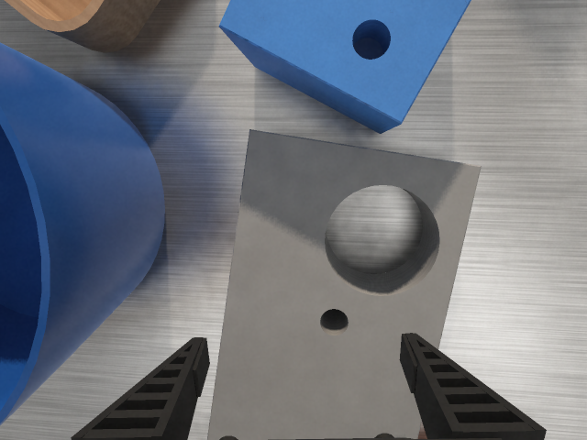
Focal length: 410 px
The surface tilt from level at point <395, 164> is 0°.
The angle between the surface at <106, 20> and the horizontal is 90°.
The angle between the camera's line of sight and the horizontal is 80°.
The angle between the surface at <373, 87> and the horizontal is 0°.
